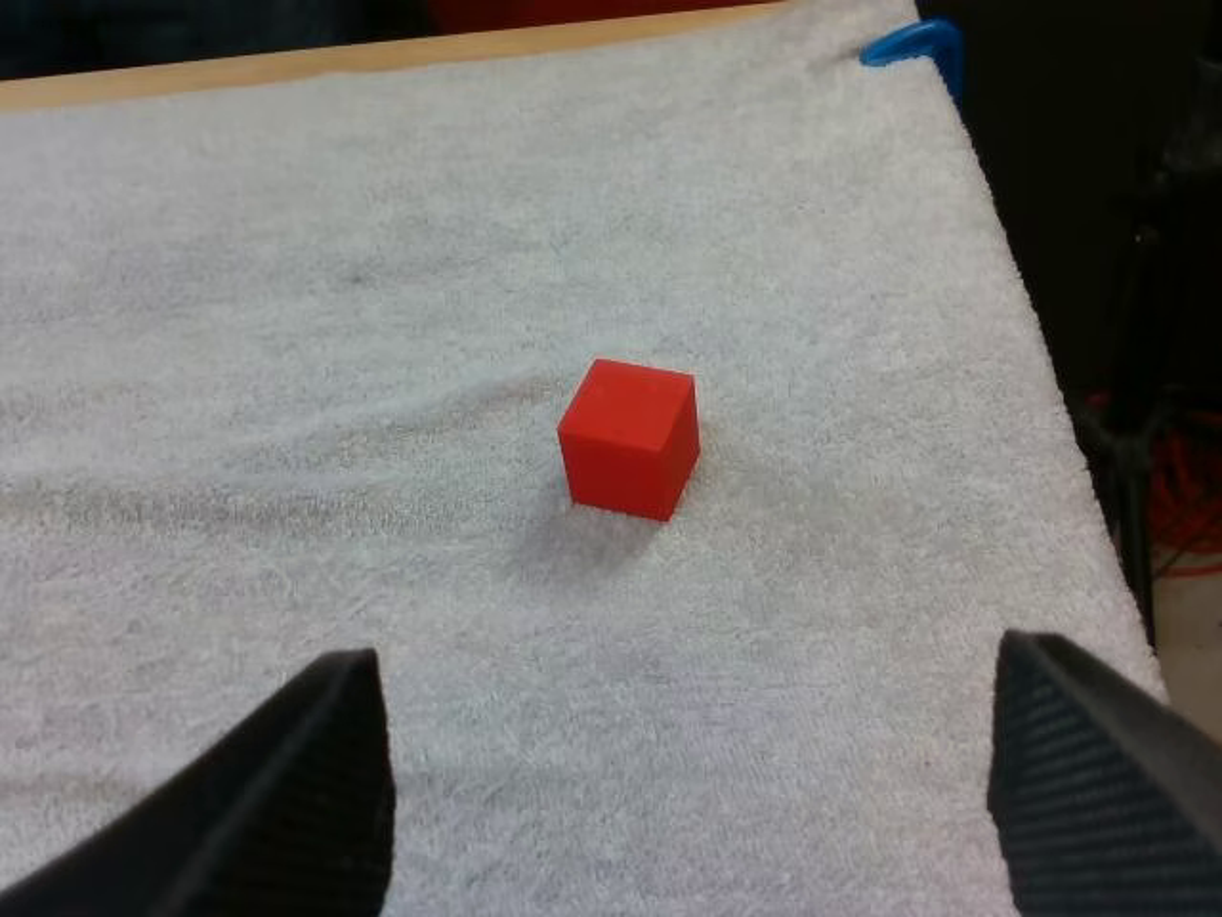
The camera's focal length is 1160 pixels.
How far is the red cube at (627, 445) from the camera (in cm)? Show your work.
Physical size ≈ 5.4 cm
Edge pixels: (616, 510), (642, 365)
Size in pixels = sqrt((642 - 616)^2 + (510 - 365)^2) = 147 px
Depth = focal length * physical size / size in pixels = 1160 * 5.4 / 147 = 42.6 cm
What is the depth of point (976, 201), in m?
0.534
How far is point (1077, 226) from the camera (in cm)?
105.8
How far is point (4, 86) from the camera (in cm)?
69.4
